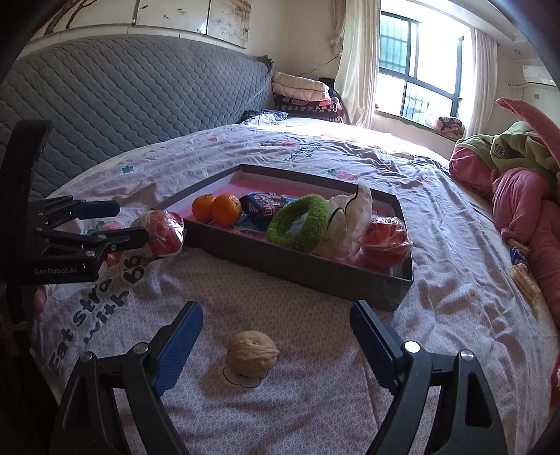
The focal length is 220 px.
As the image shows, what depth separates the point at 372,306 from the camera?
176mm

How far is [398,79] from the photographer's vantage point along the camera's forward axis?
2120 millimetres

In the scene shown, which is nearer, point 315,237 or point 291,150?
point 315,237

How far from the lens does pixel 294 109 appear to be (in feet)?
5.42

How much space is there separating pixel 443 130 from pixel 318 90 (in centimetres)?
177.9

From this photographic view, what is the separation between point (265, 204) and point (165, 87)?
883 millimetres

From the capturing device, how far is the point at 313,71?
6.518ft

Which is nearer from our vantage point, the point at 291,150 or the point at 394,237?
the point at 394,237

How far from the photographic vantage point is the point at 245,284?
0.19m

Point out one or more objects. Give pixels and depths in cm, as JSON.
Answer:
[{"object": "white crumpled bag", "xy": [351, 217], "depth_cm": 19.4}, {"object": "walnut", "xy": [252, 354], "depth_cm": 12.3}]

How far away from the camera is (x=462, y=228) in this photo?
0.32 meters

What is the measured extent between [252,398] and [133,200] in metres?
0.37

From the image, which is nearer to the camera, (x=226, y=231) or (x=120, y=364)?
(x=120, y=364)

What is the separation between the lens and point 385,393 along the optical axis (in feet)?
0.36

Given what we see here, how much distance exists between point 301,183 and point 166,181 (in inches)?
9.94

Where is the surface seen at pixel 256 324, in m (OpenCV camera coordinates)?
(-0.017, 0.062, 0.160)

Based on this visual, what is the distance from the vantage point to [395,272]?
202 millimetres

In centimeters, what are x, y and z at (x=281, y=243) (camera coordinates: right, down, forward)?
(0.4, -0.2, 19.1)
